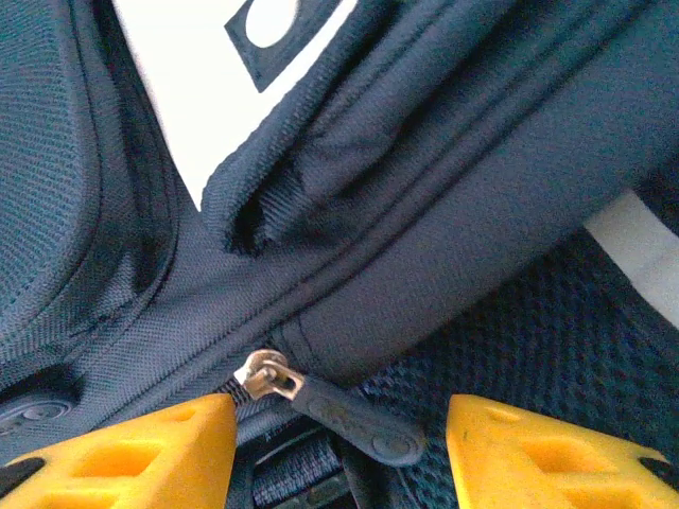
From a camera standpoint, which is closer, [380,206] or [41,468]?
[41,468]

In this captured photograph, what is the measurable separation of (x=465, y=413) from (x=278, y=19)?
0.313 feet

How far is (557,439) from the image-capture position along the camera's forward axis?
71 millimetres

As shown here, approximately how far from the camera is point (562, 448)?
71 millimetres

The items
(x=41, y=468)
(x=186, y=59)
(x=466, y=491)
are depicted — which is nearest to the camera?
(x=41, y=468)

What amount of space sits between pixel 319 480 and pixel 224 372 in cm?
3.8

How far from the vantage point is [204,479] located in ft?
0.241

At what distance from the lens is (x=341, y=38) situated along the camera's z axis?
7.3 cm

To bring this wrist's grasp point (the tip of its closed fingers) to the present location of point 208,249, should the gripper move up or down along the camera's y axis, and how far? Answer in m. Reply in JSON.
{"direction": "up", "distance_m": 0.038}

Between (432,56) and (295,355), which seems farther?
(295,355)

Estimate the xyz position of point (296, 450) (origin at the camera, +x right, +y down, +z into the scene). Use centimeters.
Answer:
(-1.2, 5.2, 11.4)

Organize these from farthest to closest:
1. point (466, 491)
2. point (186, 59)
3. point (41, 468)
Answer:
point (186, 59) > point (466, 491) > point (41, 468)

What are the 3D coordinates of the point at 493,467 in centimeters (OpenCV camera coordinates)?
(2.6, 3.5, 6.9)

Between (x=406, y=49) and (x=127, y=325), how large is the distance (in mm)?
101

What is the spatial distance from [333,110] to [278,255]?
0.036m

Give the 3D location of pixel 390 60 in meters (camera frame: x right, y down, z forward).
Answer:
(0.009, -0.035, 0.073)

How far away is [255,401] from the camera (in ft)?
0.345

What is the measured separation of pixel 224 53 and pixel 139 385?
0.091 meters

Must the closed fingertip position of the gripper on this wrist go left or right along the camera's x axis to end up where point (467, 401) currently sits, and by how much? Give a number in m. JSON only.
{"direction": "right", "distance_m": 0.025}

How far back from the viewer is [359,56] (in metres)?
0.074

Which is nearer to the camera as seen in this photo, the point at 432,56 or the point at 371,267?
the point at 432,56

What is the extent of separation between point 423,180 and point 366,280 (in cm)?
2.5

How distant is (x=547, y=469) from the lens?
0.073 meters

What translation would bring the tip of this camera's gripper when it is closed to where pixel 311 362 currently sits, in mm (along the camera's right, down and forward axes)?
(-7, -11, 6)

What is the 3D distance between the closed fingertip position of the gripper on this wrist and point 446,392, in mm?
30

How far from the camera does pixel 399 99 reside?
0.243 feet

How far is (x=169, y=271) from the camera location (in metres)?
0.116
